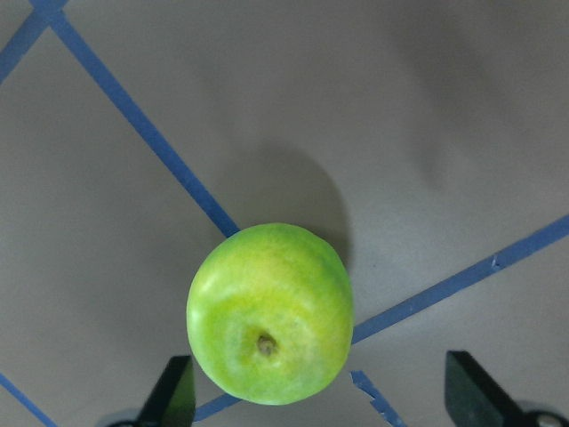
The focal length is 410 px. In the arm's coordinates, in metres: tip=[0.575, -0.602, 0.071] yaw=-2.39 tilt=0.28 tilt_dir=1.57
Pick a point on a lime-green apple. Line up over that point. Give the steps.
Lime-green apple: pixel (269, 313)
Spot straight below the gripper: (319, 346)
Error right in the picture ~ -0.020 m
Error up in the picture ~ 0.015 m
Picture right, in the arm's axes = (cos(yaw), sin(yaw)) = (cos(-2.39), sin(-2.39)) = (-0.731, -0.683)
Picture up, in the arm's axes = (-sin(yaw), cos(yaw)) = (0.683, -0.731)
Move = error right * picture right + error up * picture up = -0.020 * (-0.731, -0.683) + 0.015 * (0.683, -0.731) = (0.025, 0.003) m
New position = tip + move = (0.575, -0.602) + (0.025, 0.003) = (0.600, -0.599) m
Distance to move = sqrt(0.025**2 + 0.003**2) = 0.025 m
Lined up before the move (within 0.02 m)? 0.025 >= 0.02, so no
